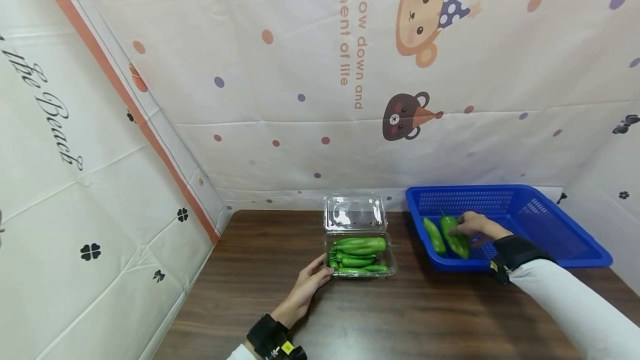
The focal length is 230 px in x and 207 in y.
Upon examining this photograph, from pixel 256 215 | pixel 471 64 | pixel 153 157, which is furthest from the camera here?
pixel 256 215

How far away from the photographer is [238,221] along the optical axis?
758 millimetres

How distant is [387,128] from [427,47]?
0.573ft

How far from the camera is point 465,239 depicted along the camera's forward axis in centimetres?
56.2

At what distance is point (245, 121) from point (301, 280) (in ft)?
1.341

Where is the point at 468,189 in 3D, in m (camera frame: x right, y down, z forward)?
(0.424, 0.036, 0.655)

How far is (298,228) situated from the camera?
2.440 feet

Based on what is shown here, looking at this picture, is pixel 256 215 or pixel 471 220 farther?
pixel 256 215

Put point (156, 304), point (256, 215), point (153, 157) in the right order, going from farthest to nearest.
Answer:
point (256, 215)
point (156, 304)
point (153, 157)

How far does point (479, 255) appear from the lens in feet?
1.594

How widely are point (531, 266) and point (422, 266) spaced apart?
25.3cm

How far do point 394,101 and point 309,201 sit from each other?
1.349 ft

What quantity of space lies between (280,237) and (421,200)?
436 millimetres

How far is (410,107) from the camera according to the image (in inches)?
18.57

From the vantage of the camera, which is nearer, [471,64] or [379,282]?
[471,64]

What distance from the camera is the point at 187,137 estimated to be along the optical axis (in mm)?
567

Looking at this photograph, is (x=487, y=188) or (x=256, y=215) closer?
(x=487, y=188)

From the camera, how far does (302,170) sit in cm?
62.9

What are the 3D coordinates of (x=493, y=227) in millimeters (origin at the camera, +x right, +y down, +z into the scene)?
(326, 101, 432)

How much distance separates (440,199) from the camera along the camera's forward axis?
2.225 ft

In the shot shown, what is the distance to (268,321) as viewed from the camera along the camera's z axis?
423mm

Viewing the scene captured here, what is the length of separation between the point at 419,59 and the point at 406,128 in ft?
0.493

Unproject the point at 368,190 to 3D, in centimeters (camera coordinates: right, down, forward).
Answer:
(14.7, 3.9, 68.4)
